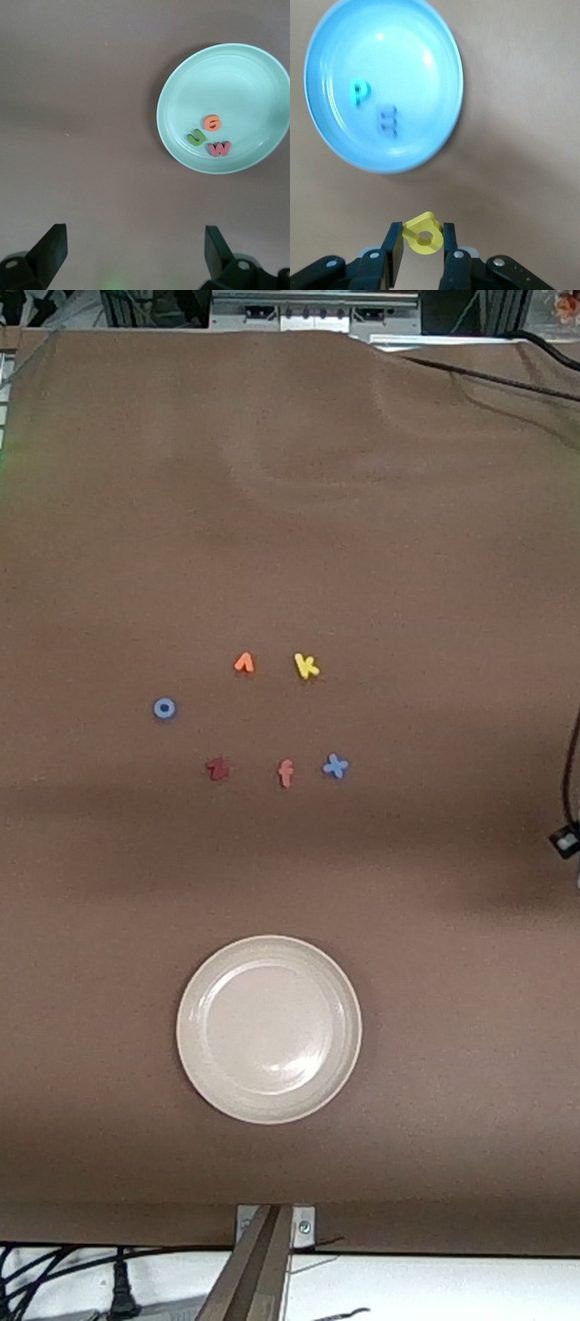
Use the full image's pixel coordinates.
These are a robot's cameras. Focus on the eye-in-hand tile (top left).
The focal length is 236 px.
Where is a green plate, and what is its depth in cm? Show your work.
Position in the image: (225, 108)
Opposite edges: (175, 159), (275, 58)
Span in the image = sqrt((275 - 175)**2 + (159 - 58)**2) = 142 px
Physical span ~ 19.8 cm
Depth = focal length * physical span / span in the image = 236 * 19.8 / 142 = 32.9 cm
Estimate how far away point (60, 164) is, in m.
0.417
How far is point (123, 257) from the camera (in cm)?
51.4
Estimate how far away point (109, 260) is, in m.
0.520
